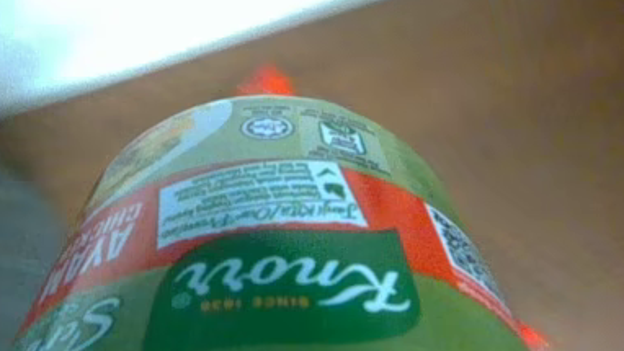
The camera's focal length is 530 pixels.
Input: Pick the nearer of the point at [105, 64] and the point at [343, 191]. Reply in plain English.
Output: The point at [343, 191] is nearer the lens.
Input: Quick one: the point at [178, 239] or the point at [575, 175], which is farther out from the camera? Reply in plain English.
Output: The point at [575, 175] is deeper.
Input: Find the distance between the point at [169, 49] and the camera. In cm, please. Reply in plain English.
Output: Its depth is about 52.6 cm.
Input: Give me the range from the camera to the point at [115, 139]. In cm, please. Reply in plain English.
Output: About 51.1 cm.
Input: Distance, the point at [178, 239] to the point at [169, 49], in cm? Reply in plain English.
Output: That's roughly 50.2 cm.
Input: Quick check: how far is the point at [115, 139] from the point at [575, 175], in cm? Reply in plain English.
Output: About 42.3 cm apart.
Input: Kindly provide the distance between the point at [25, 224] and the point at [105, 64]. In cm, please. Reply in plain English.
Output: Roughly 17.4 cm.
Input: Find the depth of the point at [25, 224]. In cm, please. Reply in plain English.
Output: Depth: 46.2 cm.
